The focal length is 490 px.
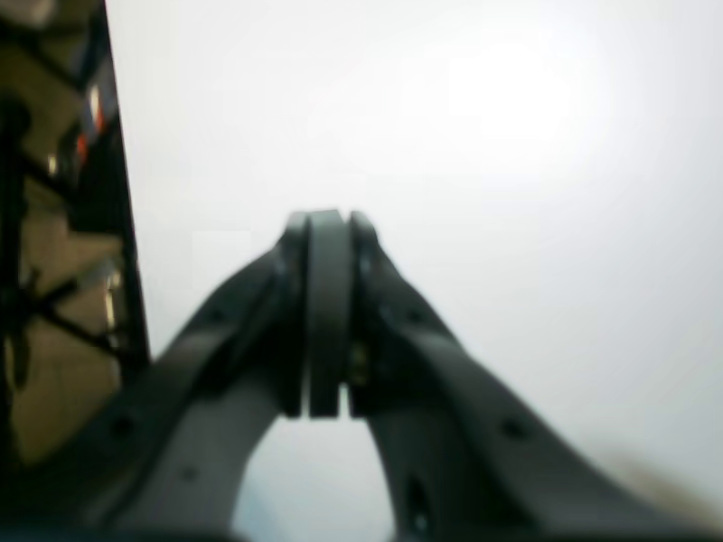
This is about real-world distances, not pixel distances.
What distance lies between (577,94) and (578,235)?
2.41 inches

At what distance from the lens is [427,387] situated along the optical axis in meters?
0.075

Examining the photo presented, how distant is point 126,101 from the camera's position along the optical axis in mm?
496

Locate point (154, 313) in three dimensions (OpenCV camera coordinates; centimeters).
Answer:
(-18.9, 3.9, 43.3)

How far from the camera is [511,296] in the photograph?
9.11 inches

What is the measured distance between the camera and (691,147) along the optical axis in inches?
7.60

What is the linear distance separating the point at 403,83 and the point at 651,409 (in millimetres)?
197

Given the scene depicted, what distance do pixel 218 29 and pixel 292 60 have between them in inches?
4.15

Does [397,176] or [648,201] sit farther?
[397,176]

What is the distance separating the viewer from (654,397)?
0.637 feet

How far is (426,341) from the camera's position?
81mm

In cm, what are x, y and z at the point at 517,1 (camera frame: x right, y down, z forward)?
(7.3, -12.8, 23.9)

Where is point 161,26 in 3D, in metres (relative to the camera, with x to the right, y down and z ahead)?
(-0.193, -0.236, 0.458)

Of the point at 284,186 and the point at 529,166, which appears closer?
the point at 529,166

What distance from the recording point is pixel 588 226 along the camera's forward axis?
21.3 cm

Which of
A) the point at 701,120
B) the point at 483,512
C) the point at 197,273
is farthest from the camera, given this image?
the point at 197,273

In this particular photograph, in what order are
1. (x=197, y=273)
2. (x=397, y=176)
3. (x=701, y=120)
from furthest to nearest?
(x=197, y=273), (x=397, y=176), (x=701, y=120)

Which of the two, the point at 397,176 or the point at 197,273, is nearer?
the point at 397,176

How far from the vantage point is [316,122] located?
0.317m

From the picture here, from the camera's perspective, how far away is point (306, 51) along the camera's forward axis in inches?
12.91

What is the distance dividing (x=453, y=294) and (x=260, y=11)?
263mm

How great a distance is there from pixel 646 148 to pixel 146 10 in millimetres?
481

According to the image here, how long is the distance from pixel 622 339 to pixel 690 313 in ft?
0.081
